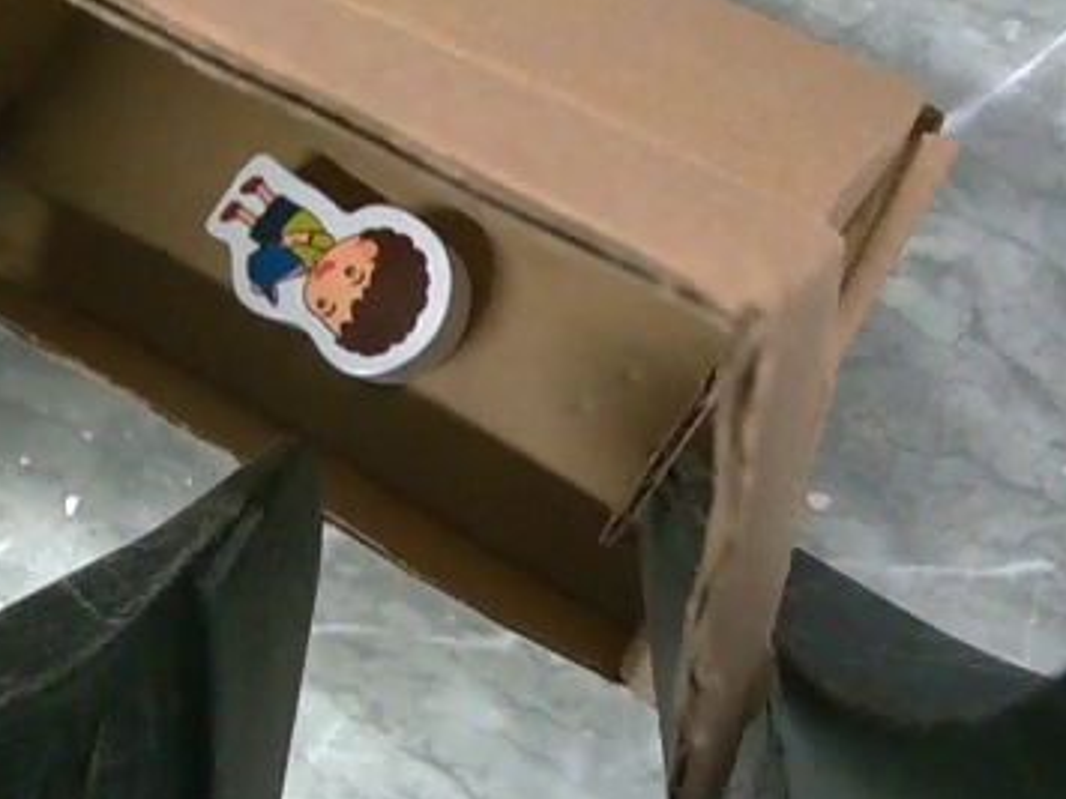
**Which side of the box located at 7,145 would you tap to send it toward the middle of the picture, right or left? Format: JSON**
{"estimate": "left"}

**If the frame stays fixed, which way must the picture move to put the box located at 7,145 in the centre, left or right? Format: JSON**
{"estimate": "right"}

